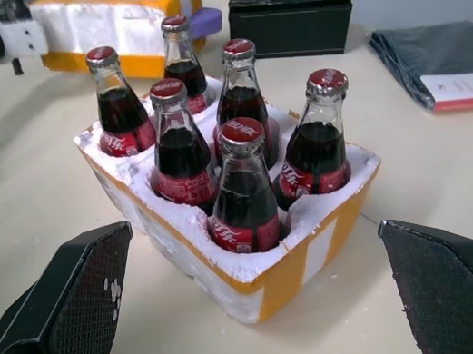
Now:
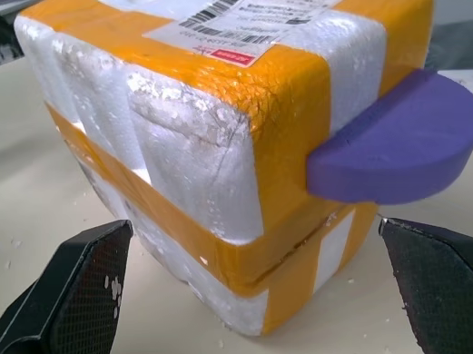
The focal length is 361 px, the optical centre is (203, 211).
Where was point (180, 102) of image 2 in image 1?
moved
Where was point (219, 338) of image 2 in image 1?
[221, 325]
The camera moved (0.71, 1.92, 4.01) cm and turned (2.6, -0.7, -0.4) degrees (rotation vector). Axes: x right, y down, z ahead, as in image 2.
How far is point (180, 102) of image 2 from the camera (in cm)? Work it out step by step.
Same point in image 1: it moved, so can't triangulate
Depth by eye ≈ 11.6 cm
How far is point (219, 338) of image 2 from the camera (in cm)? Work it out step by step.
Same point in image 1: (221, 325)
Lens distortion: small
With the camera's turn undone = (221, 325) rotated by (-2.6, 0.7, 0.4) degrees = (225, 344)
Shift in x = 225 - 219 = 6 px, too small to triangulate
Depth by eye ≈ 27.3 cm
